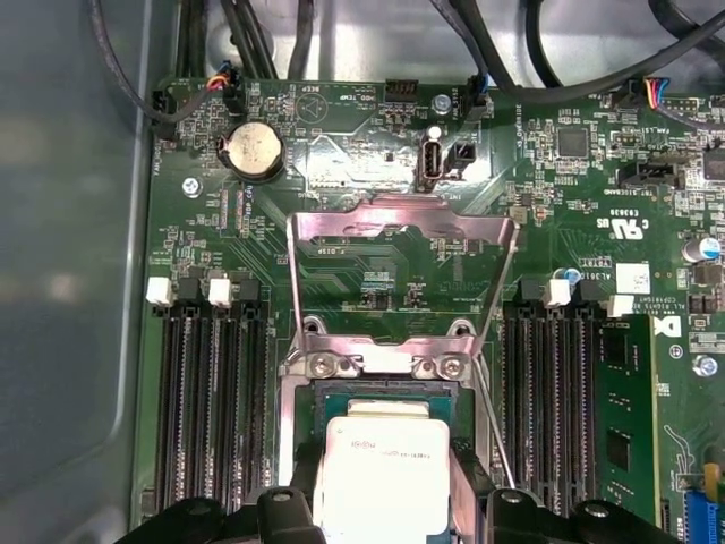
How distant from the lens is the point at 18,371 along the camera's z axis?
10.8cm

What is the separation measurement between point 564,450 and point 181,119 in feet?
0.590

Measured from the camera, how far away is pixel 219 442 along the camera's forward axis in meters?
0.160

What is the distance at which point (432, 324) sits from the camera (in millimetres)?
167

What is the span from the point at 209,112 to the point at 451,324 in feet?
0.404

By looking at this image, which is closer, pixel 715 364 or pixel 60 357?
pixel 60 357

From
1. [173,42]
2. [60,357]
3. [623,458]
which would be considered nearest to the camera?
[60,357]

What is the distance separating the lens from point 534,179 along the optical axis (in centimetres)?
17.4

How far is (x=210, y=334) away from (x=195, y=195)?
0.053 metres

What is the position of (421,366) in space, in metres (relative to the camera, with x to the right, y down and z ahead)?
(0.022, 0.032, 0.161)

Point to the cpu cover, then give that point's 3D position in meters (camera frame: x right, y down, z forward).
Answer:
[398,219], at (0.014, -0.022, 0.169)

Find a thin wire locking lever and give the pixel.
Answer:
(493,425)

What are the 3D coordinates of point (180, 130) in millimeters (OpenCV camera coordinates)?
(-69, -56, 172)

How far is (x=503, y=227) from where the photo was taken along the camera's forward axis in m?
0.169

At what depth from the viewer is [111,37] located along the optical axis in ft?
0.478

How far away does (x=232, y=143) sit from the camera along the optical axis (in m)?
0.166

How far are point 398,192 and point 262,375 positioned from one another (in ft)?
0.279

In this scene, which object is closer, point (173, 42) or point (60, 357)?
point (60, 357)

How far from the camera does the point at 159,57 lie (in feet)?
0.577
